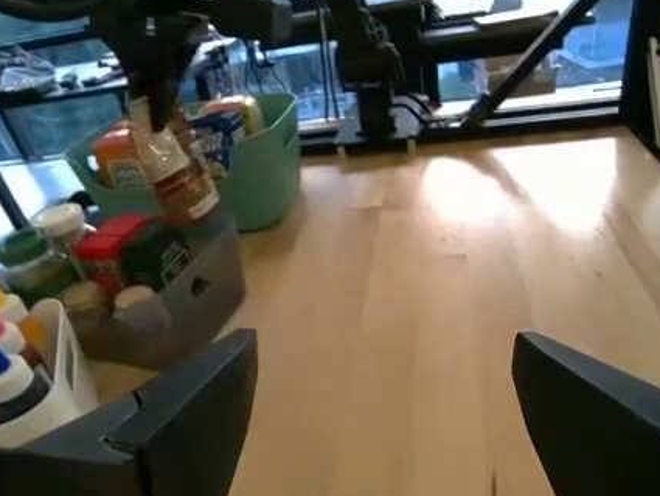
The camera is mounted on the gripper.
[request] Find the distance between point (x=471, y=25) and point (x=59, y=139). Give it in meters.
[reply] 3.671 meters
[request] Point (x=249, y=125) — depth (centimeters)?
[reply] 65.7 centimeters
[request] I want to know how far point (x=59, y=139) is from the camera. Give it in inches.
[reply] 153.0 inches
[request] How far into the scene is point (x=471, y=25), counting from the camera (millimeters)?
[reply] 1116 millimeters
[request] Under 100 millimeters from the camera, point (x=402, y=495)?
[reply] no
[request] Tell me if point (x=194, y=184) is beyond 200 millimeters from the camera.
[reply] yes
